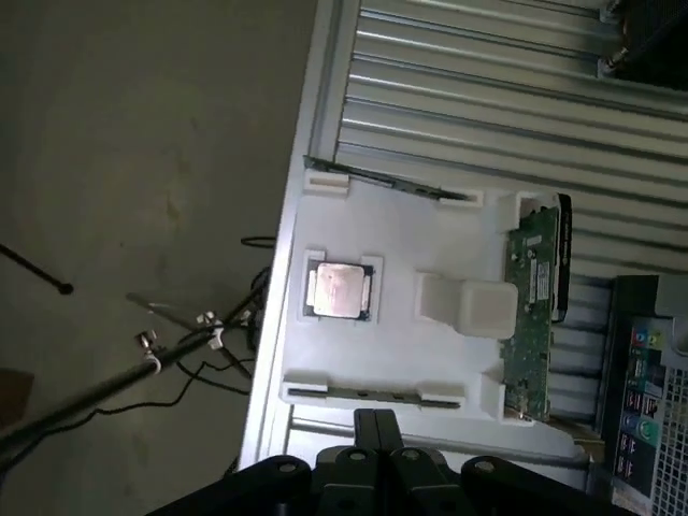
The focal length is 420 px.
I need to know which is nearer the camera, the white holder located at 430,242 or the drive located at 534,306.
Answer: drive
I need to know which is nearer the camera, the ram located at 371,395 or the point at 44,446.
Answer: ram located at 371,395
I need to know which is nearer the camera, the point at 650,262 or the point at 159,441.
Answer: point at 650,262
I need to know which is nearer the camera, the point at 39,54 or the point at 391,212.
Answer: point at 391,212
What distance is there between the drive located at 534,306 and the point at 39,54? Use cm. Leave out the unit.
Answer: 154.6
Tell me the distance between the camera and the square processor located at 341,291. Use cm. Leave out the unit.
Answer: 33.6
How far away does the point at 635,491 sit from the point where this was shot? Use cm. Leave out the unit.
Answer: 31.8
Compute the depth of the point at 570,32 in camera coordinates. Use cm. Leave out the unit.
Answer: 37.2
